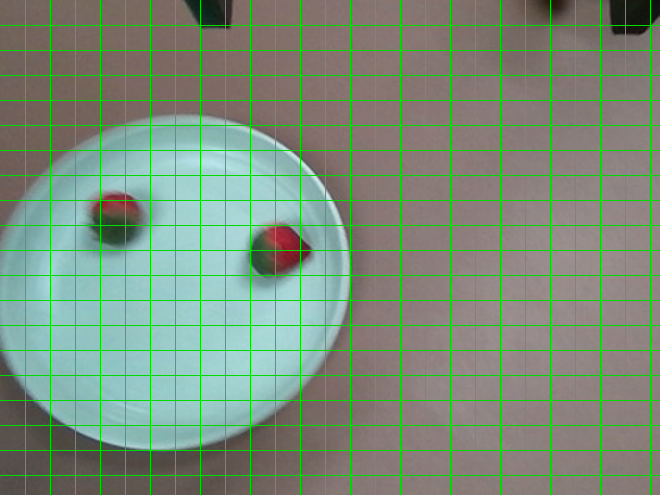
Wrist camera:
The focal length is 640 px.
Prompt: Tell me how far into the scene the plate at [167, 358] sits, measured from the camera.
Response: Around 38 centimeters

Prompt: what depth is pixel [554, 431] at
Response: Around 37 centimeters

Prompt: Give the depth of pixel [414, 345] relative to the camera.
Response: Around 39 centimeters

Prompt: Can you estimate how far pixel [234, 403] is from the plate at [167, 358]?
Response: Around 5 centimeters

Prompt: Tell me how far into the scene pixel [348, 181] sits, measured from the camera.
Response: Around 42 centimeters

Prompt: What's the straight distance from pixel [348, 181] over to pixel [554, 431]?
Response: Around 20 centimeters

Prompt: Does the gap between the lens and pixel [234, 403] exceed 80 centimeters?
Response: Nope

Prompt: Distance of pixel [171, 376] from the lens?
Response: Around 38 centimeters

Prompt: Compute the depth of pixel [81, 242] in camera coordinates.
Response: Around 41 centimeters

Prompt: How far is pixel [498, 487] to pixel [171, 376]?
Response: Around 20 centimeters

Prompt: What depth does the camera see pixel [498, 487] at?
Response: Around 36 centimeters

